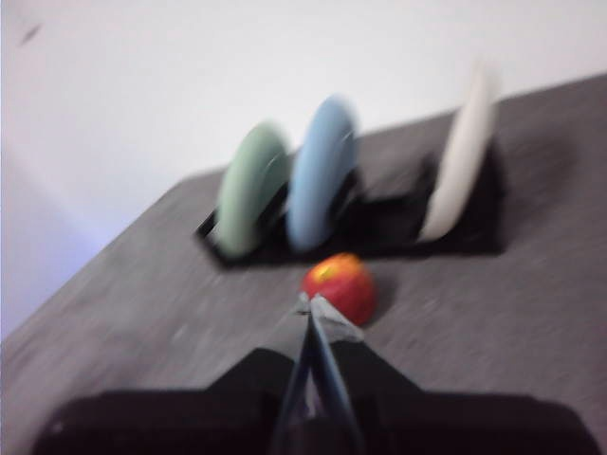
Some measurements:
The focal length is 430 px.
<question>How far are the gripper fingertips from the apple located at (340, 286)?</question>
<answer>About 27.9 centimetres</answer>
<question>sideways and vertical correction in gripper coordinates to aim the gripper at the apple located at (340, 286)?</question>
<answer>Right by 2.8 centimetres; down by 13.0 centimetres</answer>
